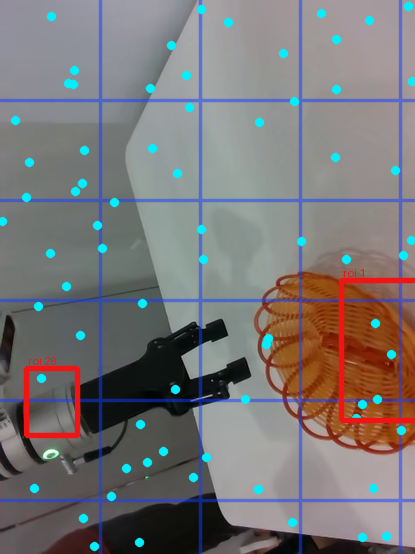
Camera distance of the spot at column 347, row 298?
About 0.44 m
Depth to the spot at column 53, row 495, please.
About 1.75 m
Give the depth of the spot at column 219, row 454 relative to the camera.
About 0.72 m
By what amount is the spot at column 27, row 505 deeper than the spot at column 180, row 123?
About 0.99 m
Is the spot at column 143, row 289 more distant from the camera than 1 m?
Yes
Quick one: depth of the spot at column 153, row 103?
About 0.78 m
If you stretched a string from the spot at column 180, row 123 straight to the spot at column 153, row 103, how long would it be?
About 0.09 m
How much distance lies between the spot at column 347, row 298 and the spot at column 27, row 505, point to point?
About 1.62 m
